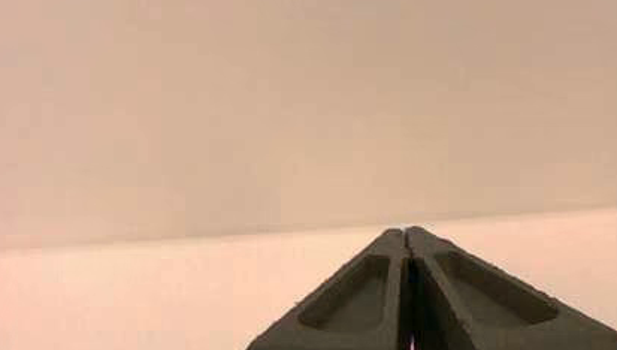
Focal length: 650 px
pixel [492, 26] range from camera: 19.6 inches
pixel [309, 108] distance from pixel [445, 319]: 17.3 inches
pixel [24, 316] range from camera: 22.2 inches
